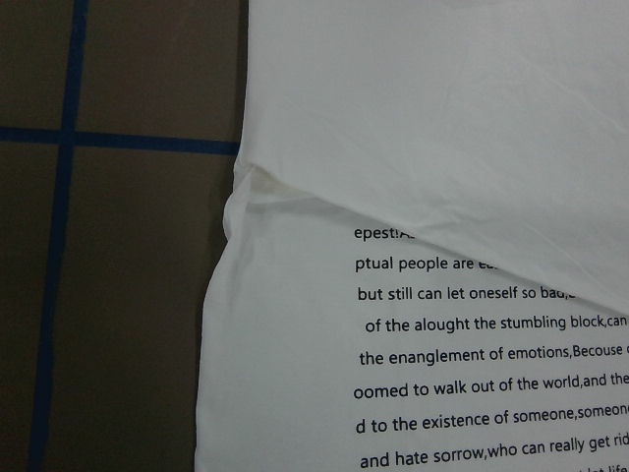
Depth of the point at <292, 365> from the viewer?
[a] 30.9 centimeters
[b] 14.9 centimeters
a
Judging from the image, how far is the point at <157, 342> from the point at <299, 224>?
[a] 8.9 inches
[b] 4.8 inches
b
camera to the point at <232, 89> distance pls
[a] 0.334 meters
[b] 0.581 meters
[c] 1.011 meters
a
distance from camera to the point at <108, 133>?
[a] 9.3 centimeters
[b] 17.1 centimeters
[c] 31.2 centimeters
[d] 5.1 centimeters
c
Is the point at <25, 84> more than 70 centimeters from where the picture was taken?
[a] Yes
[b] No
b
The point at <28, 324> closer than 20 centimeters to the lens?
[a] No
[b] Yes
a
